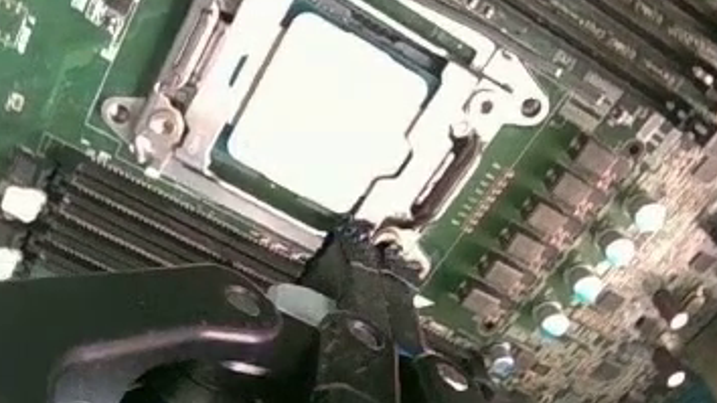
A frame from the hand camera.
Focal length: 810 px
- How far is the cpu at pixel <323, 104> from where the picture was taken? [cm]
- around 20.4 cm
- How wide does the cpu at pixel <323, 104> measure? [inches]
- around 1.7 in
